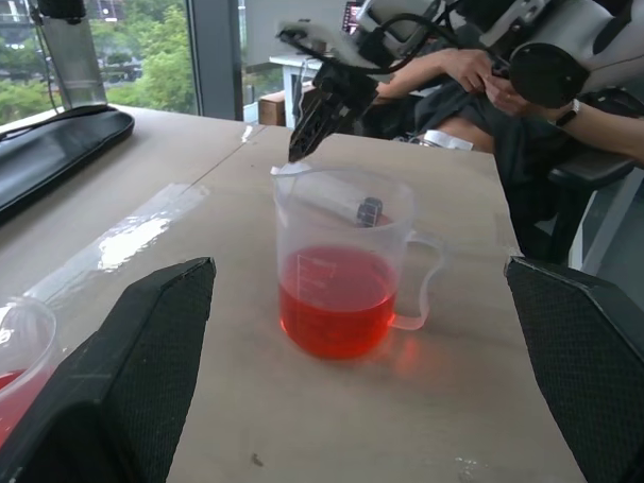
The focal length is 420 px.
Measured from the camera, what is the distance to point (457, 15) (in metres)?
0.34

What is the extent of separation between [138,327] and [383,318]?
23.0cm

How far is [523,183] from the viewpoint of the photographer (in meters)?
0.86

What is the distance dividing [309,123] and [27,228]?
28.5cm

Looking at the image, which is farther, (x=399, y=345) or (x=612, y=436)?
(x=399, y=345)

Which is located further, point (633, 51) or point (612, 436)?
point (633, 51)

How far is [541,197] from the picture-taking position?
871 millimetres

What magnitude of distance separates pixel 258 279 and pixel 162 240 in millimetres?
112

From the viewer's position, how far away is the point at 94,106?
613mm

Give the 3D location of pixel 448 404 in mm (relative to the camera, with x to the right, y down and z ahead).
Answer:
(78, 101, 256)

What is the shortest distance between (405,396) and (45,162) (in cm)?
45.4

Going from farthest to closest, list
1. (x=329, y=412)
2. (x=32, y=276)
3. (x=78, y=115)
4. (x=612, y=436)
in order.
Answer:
(x=78, y=115) → (x=32, y=276) → (x=329, y=412) → (x=612, y=436)

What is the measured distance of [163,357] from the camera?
0.07 metres

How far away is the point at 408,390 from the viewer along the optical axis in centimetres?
26.4

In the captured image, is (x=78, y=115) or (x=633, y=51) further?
(x=78, y=115)

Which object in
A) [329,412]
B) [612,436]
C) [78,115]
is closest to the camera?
[612,436]

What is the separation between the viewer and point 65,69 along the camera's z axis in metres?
0.62

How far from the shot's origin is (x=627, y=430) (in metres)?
0.06

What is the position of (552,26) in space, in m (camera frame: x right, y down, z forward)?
(0.170, -0.160, 0.311)

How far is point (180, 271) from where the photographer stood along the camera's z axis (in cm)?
8.5

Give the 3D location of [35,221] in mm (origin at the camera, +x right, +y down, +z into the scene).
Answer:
(-281, -20, 409)

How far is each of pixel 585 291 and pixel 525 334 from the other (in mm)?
25
